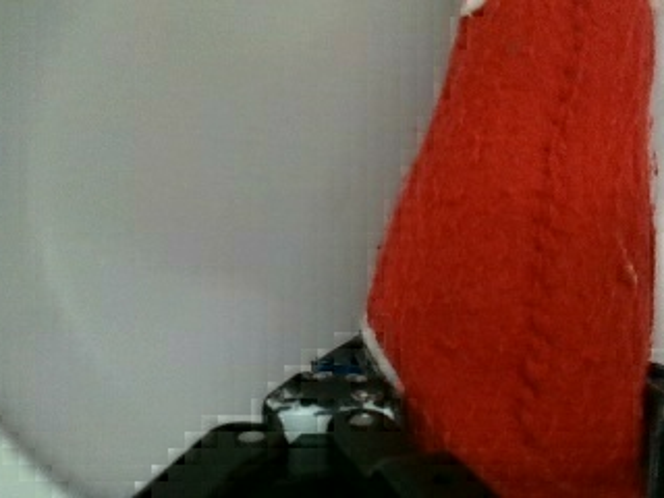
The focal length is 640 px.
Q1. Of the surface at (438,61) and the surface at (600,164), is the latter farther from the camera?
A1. No.

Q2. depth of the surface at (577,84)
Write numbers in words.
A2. Sixteen centimetres.

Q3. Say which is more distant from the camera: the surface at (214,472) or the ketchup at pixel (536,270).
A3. The ketchup at pixel (536,270).

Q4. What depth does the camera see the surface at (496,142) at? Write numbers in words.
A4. Fifteen centimetres.

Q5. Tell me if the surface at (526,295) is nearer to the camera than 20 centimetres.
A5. Yes.

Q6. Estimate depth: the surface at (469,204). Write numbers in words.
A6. Fifteen centimetres.

